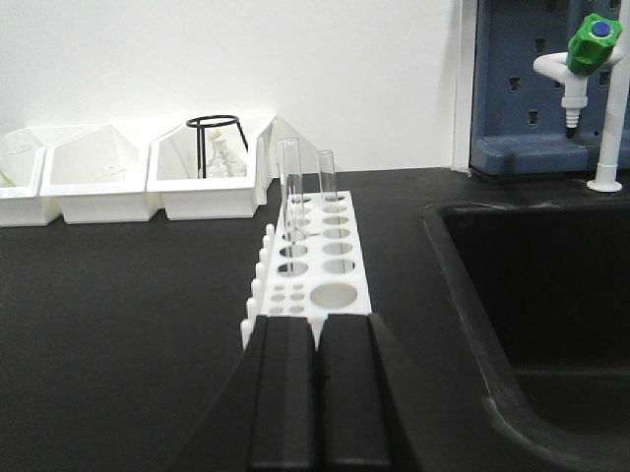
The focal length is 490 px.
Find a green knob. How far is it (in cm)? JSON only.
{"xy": [594, 41], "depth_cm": 46.4}
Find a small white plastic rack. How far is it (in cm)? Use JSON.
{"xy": [309, 267], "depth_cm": 34.6}
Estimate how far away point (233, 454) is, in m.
0.071
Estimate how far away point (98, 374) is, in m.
0.403
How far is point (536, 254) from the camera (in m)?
0.688
